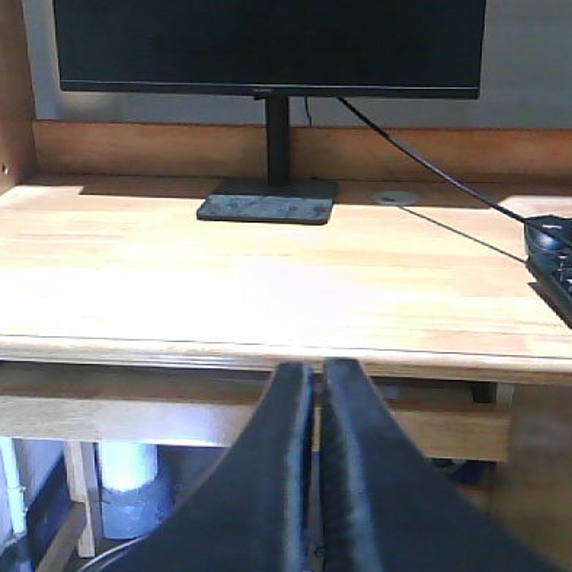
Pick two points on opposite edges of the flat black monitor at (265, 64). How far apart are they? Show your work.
True size ≈ 54.4 cm
Opposite edges: (57, 64), (481, 64)
Size in the image = 481 - 57 = 424 px
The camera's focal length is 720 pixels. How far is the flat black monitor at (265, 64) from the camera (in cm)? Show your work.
Distance from the camera = focal length * true size / size in the image = 720 * 54.4 / 424 = 92.4 cm
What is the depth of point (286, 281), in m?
0.758
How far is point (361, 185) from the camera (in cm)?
108.9
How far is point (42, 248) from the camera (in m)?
0.839
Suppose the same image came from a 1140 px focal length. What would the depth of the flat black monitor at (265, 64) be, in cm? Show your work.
Distance from the camera = focal length * true size / size in the image = 1140 * 54.4 / 424 = 146.3 cm
